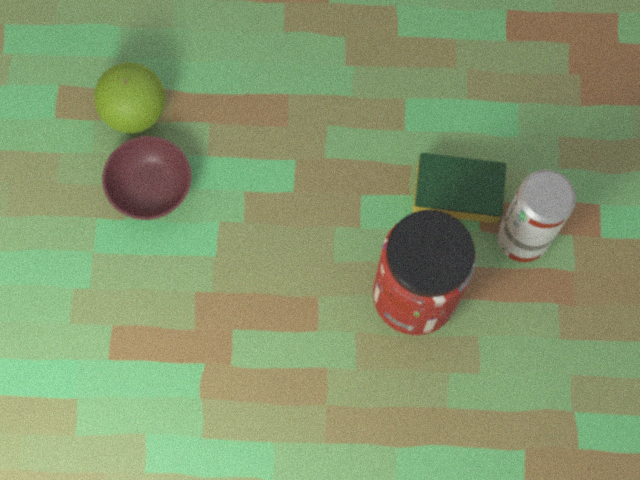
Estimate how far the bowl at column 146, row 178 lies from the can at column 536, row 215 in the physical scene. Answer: Roughly 1.3 feet in a straight line.
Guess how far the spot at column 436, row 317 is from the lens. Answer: It's roughly 3.8 feet from the lens.
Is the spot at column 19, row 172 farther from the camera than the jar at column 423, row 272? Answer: Yes.
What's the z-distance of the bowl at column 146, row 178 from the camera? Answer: Roughly 4.1 feet from the viewpoint.
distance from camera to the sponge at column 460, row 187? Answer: The sponge at column 460, row 187 sits about 4.0 feet away.
